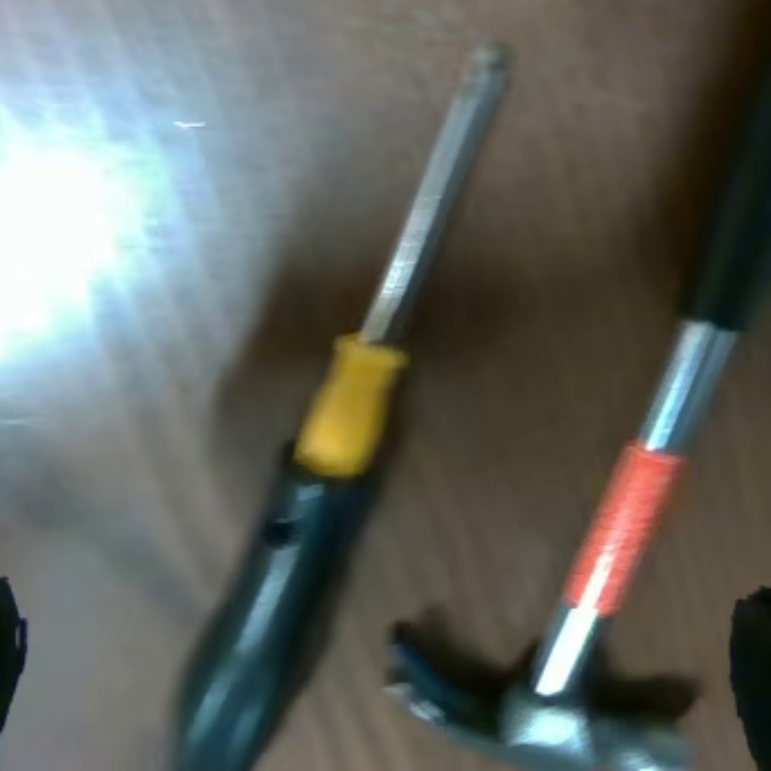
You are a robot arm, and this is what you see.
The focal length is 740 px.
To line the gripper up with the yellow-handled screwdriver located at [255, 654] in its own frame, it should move 2.2 cm left and 3.6 cm down.
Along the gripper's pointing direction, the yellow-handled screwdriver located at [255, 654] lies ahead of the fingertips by 2.8 cm.
